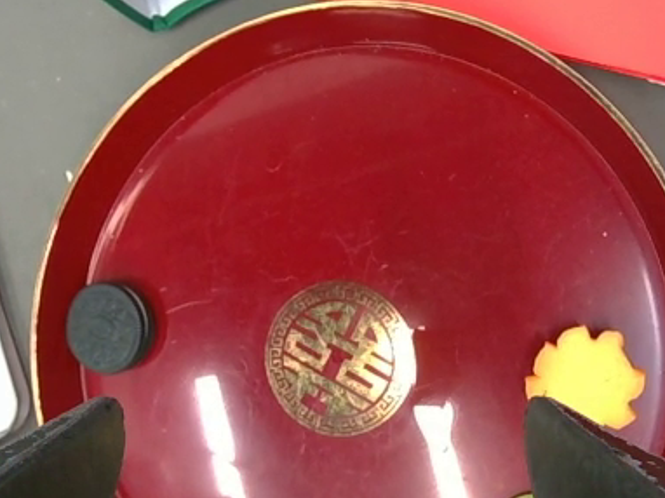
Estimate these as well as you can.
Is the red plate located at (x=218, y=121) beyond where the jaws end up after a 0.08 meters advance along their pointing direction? Yes.
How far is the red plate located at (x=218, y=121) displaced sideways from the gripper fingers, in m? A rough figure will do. Left by 0.05 meters.
